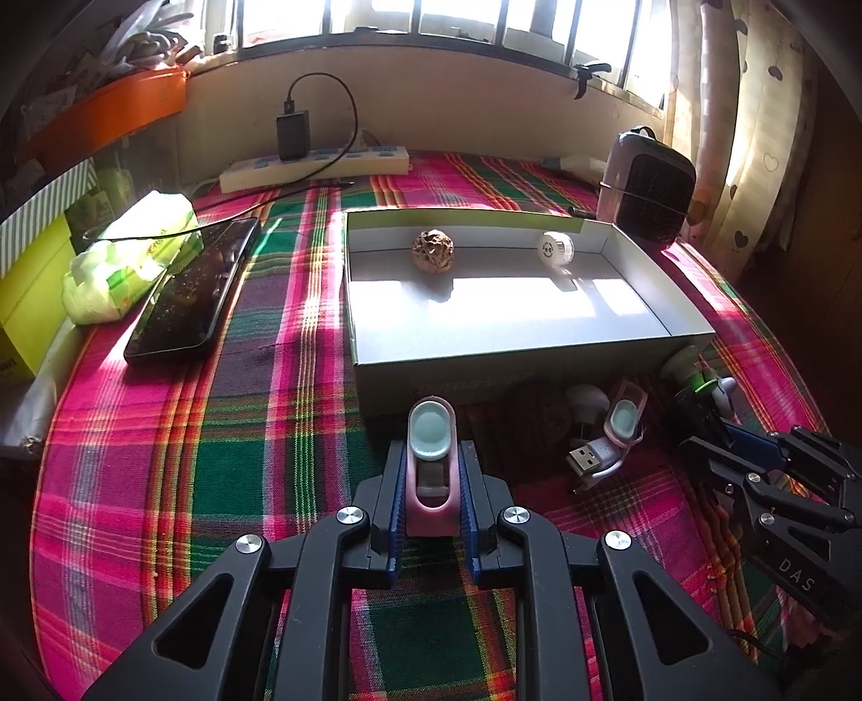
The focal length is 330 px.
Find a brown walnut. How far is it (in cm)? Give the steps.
Position in the image: (432, 250)
Endpoints: (411, 251), (453, 251)
Apparent size = 453 - 411 = 42 px
Actual size ≈ 2.8 cm
Depth = focal length * actual size / apparent size = 330 * 2.8 / 42 = 22.0 cm
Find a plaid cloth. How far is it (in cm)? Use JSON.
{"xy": [215, 431], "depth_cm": 13.5}
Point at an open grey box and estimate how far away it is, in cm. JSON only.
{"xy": [516, 371], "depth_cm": 14.7}
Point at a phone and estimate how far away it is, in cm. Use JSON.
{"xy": [194, 291], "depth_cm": 18.3}
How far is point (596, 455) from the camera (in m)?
0.13
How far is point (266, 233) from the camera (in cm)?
25.4
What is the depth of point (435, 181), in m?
0.37
